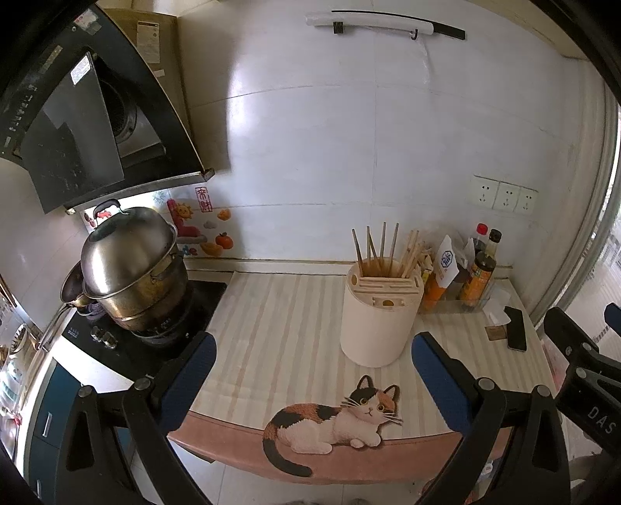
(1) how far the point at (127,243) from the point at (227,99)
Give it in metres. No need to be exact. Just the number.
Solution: 0.39
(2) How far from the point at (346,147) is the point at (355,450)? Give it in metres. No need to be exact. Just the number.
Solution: 0.63
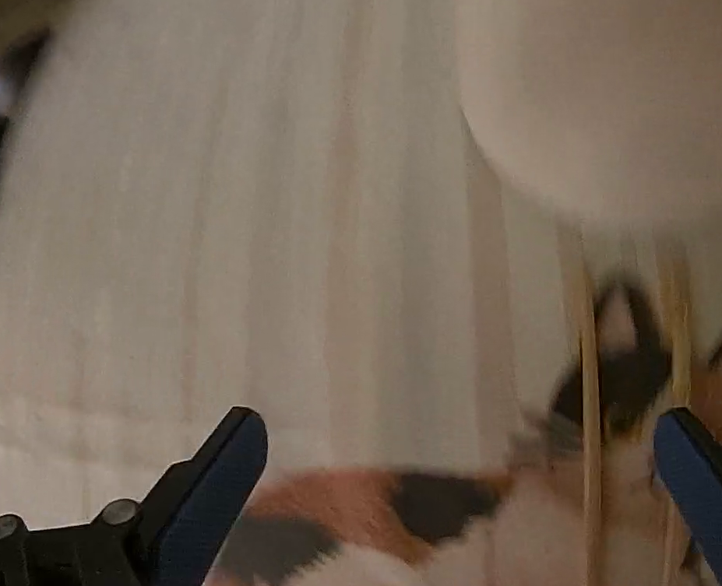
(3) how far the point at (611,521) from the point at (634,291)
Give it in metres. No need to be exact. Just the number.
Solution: 0.10
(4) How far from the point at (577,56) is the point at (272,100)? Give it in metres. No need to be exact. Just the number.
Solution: 0.17
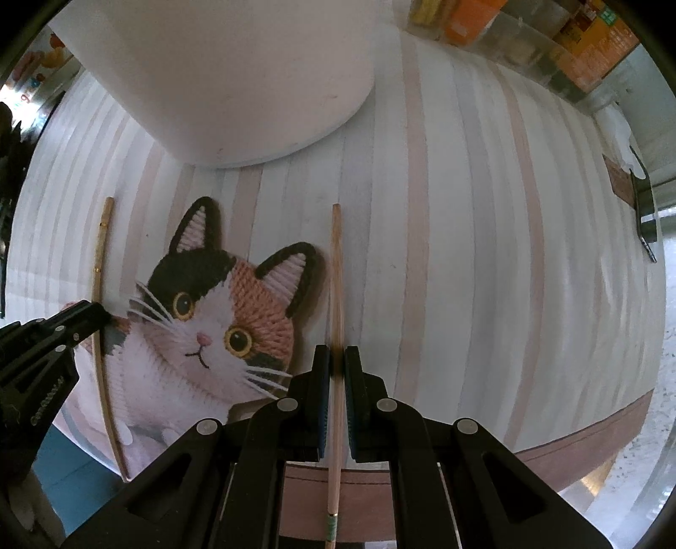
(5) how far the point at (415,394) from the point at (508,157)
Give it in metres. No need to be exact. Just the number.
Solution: 0.16
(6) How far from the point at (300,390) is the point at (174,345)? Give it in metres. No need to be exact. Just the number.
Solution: 0.09
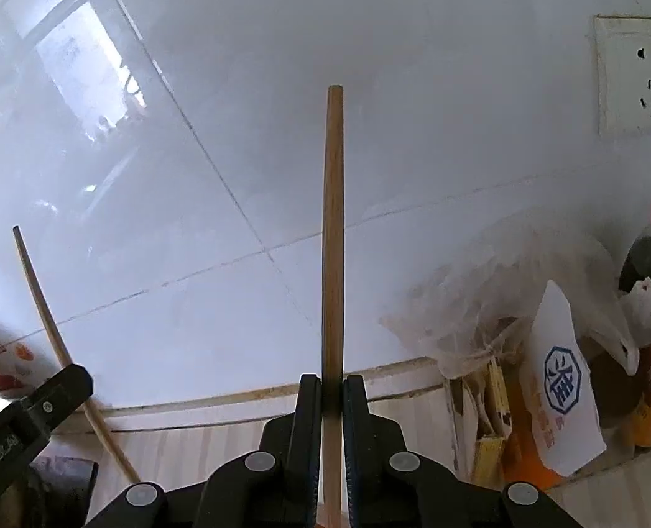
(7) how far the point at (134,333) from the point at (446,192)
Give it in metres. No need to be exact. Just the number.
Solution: 0.32
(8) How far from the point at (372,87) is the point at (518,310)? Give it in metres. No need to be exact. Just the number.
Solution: 0.19
